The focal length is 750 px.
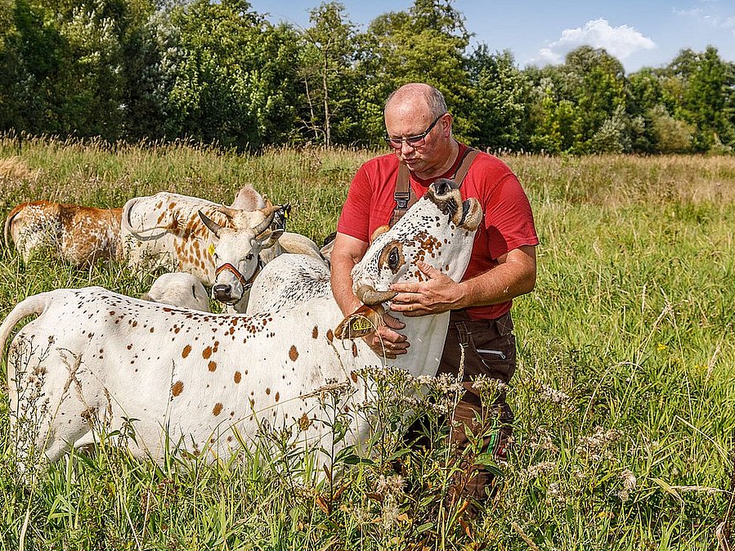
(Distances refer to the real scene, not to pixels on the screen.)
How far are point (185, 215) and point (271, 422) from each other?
15.0 ft

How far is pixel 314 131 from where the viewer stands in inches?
1638

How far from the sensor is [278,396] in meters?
3.10

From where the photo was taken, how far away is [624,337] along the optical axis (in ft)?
19.7

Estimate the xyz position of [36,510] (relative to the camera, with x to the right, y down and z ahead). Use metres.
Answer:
(-1.21, 0.86, 2.69)

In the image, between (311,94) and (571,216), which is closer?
(571,216)

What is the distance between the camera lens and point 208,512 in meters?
2.60

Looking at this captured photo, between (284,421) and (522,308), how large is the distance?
409 centimetres

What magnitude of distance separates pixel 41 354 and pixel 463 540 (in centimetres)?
191

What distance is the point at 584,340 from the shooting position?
5799 millimetres

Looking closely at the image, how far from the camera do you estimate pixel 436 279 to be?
2931mm

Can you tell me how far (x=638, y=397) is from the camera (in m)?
4.84

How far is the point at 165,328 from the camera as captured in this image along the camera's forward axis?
3.33 m

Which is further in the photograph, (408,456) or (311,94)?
(311,94)

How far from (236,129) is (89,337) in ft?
119

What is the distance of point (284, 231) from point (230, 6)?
146 ft

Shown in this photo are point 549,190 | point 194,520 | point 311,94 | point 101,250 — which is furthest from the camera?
point 311,94

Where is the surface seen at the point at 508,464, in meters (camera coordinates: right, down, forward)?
(0.54, 0.73, 2.92)

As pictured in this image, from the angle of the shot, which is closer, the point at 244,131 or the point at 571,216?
the point at 571,216

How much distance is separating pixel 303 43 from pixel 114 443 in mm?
42330

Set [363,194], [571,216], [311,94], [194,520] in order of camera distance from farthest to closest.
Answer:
[311,94] > [571,216] > [363,194] > [194,520]

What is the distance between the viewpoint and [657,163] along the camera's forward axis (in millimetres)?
22867

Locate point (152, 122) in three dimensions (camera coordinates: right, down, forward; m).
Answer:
(-10.56, -7.53, 36.44)
